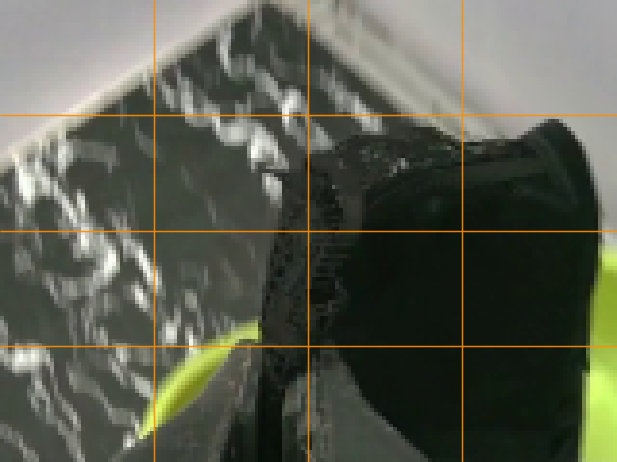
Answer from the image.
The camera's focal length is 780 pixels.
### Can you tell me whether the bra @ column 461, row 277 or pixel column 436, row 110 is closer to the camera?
bra @ column 461, row 277

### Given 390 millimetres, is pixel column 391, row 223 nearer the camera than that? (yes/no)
Yes.

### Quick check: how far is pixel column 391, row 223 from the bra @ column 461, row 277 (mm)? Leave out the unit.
20

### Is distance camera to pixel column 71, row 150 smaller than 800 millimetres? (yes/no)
Yes.

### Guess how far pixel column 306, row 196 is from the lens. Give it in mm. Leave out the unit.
165

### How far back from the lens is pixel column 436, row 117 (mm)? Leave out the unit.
561

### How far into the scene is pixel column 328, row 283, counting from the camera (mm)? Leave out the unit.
153

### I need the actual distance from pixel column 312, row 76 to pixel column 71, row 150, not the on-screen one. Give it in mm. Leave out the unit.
200

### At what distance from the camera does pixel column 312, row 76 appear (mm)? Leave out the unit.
610

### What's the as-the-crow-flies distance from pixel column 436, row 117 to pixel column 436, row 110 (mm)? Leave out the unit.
8

